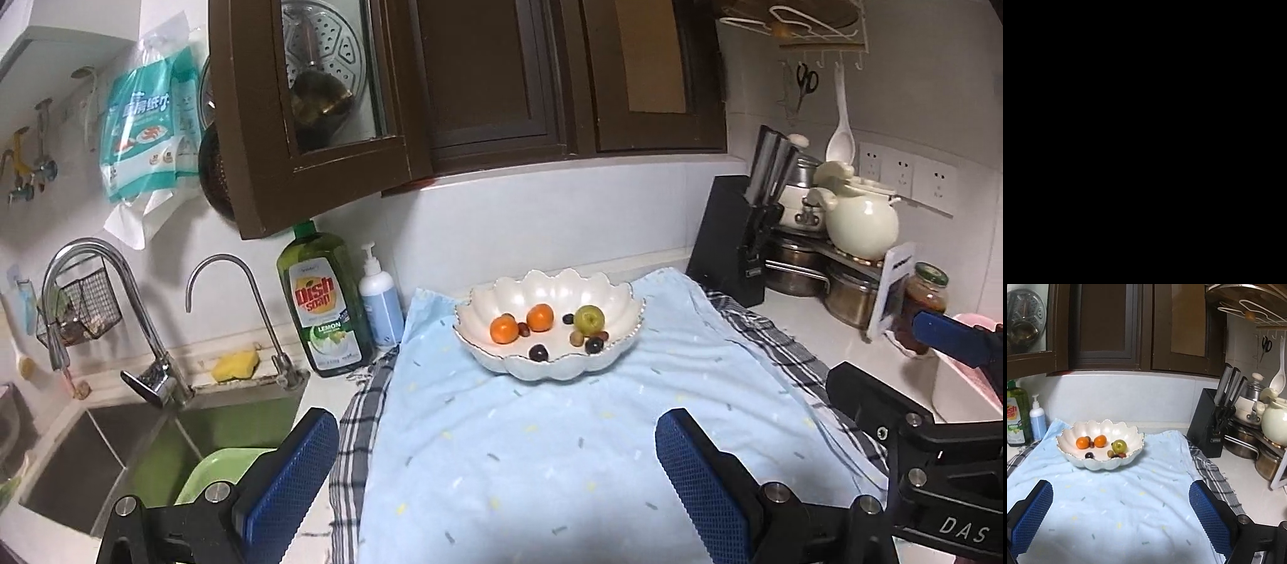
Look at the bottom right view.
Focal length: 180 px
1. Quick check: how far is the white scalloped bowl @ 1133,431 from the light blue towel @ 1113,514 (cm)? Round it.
33
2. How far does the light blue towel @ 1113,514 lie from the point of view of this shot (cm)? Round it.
35
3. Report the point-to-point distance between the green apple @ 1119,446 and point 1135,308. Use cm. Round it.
60
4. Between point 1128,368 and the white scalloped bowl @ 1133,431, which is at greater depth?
point 1128,368
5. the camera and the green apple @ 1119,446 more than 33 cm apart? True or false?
True.
